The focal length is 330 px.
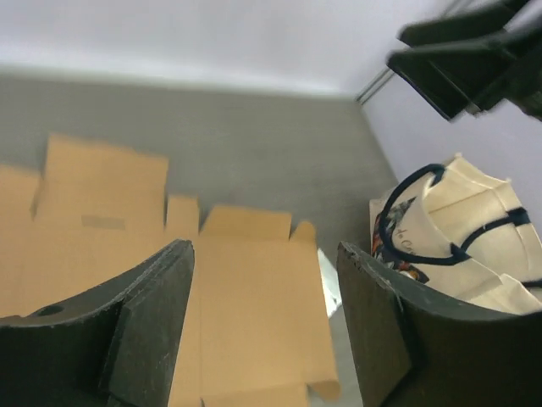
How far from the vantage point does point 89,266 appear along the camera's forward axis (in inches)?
18.61

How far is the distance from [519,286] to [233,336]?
462 millimetres

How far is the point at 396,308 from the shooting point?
0.078 meters

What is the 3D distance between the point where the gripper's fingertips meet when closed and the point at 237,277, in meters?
0.441

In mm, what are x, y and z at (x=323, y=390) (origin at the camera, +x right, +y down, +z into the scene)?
(88, 313, 559)

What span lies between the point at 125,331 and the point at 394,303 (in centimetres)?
6.4

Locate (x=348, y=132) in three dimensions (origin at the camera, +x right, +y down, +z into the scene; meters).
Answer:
(0.211, -0.200, 0.915)

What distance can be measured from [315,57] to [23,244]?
0.717 metres

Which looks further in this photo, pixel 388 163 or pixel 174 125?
pixel 388 163

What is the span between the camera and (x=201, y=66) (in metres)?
0.718

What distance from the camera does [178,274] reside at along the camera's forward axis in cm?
12.1

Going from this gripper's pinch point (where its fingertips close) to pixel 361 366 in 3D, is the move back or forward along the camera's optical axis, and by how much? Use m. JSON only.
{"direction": "back", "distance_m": 0.041}

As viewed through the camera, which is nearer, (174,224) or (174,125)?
(174,224)

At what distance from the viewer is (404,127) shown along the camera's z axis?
956 mm

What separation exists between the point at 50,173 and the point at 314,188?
0.503 m

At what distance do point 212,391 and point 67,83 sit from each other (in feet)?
1.845

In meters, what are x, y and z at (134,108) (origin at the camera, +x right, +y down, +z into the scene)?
(-0.258, -0.180, 0.619)

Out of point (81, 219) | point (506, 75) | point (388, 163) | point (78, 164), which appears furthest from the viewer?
point (388, 163)

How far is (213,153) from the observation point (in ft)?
2.176

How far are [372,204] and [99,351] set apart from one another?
0.806 m

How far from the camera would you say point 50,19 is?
51.7cm

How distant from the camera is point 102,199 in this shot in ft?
1.709

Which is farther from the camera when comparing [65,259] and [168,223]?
[168,223]

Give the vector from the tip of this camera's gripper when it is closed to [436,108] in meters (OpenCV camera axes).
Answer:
(0.153, -0.105, 0.150)

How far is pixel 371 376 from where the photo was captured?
0.321 ft

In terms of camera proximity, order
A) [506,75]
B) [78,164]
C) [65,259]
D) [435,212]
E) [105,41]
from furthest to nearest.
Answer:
[435,212] → [105,41] → [78,164] → [65,259] → [506,75]

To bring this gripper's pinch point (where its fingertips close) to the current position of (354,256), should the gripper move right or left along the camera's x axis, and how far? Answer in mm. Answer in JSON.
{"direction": "right", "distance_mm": 32}
